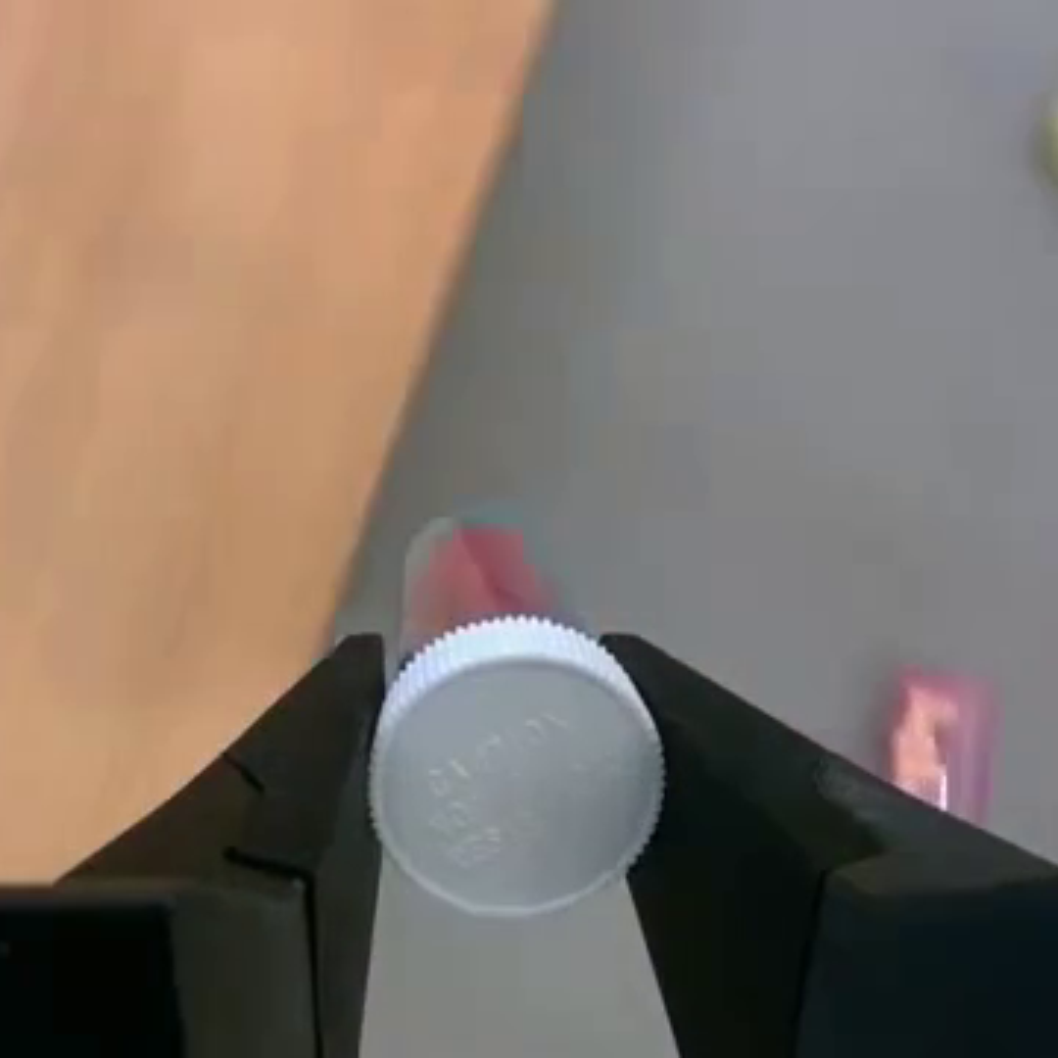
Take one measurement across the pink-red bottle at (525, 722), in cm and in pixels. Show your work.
Actual size: about 2.4 cm
Endpoints: (386, 696), (660, 748)
Size in the image = sqrt((660 - 386)^2 + (748 - 696)^2) = 279 px
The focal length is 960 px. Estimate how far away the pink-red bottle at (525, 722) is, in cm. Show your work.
Distance from the camera = focal length * actual size / size in the image = 960 * 2.4 / 279 = 8.3 cm
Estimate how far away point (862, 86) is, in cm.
22.5
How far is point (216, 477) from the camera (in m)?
0.181
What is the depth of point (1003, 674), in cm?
24.1
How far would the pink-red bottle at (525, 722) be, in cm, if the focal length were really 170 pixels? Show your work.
Distance from the camera = focal length * actual size / size in the image = 170 * 2.4 / 279 = 1.5 cm
